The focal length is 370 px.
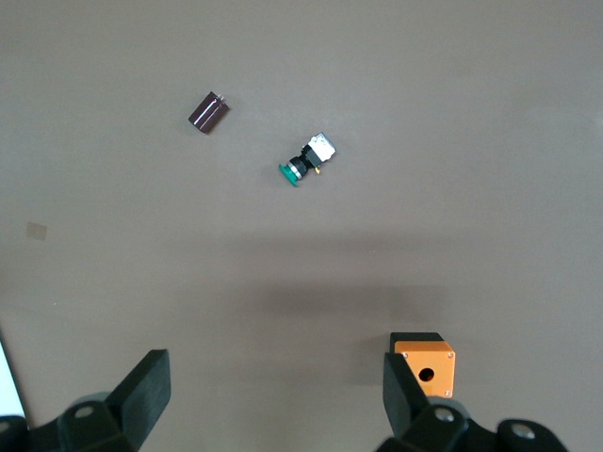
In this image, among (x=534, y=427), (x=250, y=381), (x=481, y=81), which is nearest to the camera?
(x=534, y=427)

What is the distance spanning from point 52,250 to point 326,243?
418 mm

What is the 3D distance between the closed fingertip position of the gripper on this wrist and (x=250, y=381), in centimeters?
46.0

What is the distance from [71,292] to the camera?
56.0 centimetres

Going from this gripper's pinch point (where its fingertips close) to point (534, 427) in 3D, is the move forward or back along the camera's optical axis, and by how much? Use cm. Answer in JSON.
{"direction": "back", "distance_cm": 6.8}

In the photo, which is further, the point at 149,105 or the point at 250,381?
the point at 250,381

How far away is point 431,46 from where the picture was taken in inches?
19.76

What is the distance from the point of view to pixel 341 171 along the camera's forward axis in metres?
0.529

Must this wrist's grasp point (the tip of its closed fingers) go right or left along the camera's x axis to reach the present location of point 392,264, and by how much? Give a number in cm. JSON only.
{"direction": "right", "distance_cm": 14.4}

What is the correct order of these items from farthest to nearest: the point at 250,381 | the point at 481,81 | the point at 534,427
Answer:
the point at 250,381
the point at 481,81
the point at 534,427

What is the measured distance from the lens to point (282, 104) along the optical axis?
1.692ft

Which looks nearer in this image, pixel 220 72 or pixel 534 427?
pixel 534 427

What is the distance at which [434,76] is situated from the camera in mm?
508

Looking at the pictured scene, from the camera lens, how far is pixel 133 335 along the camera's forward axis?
569mm

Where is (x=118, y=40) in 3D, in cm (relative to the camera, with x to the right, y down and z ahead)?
(-26.0, -26.3, 50.6)

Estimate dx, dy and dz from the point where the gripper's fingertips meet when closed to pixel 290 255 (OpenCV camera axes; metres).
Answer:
(-0.009, -0.018, 0.384)

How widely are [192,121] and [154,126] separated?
6.7 centimetres

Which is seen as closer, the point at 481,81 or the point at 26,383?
the point at 481,81

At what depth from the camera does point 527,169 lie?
52.5cm

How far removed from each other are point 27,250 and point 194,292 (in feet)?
0.860

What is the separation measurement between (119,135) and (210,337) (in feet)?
1.090

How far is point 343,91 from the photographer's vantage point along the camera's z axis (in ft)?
1.681

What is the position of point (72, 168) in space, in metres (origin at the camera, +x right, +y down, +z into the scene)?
(-0.342, -0.088, 0.533)

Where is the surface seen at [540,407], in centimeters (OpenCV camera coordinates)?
(37.9, 28.8, 57.8)

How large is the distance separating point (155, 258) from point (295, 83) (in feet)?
1.083

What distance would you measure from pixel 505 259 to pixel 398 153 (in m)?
0.229

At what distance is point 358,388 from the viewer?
578 mm
